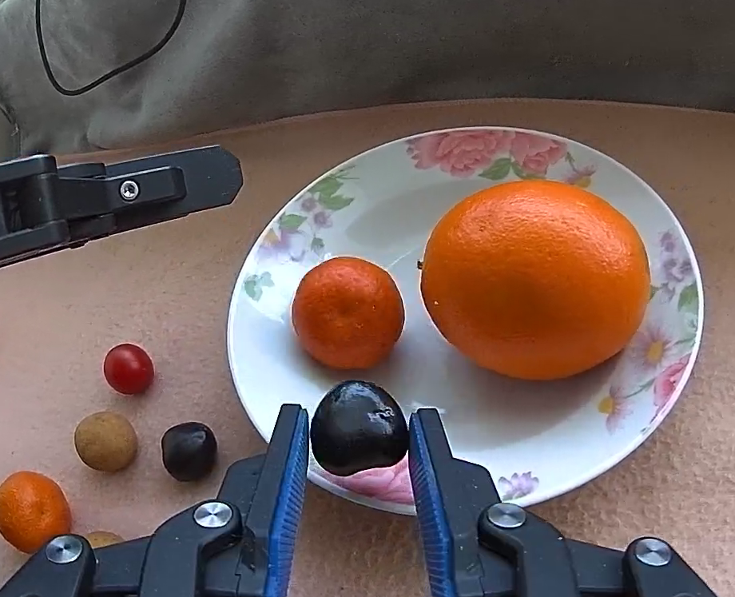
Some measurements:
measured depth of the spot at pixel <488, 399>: 6.5 inches
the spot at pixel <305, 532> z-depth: 6.1 inches
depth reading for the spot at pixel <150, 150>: 14.2 inches
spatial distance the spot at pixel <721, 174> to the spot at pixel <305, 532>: 9.9 inches
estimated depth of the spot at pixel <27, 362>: 10.1 inches
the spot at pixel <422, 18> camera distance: 9.0 inches
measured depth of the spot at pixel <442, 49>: 9.6 inches
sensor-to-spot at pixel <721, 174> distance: 7.8 inches
